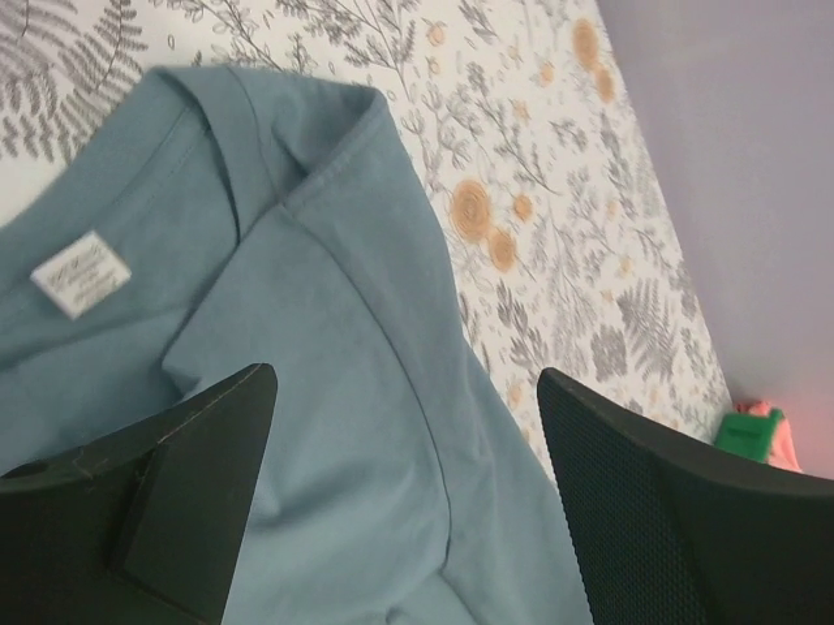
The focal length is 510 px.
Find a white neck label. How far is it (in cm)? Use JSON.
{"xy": [82, 274], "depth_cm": 17.9}
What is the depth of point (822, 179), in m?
0.454
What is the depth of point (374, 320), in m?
0.260
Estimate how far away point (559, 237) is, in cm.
40.2
